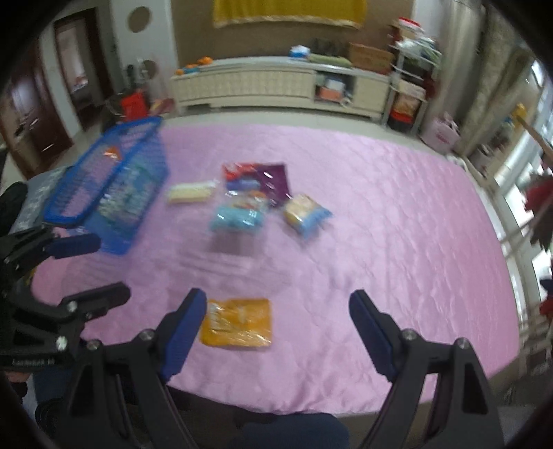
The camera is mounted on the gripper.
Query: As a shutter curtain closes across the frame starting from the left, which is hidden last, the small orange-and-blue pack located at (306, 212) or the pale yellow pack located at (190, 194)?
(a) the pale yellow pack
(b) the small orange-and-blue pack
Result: (b)
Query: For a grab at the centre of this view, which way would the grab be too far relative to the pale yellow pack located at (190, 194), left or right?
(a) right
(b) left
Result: (a)
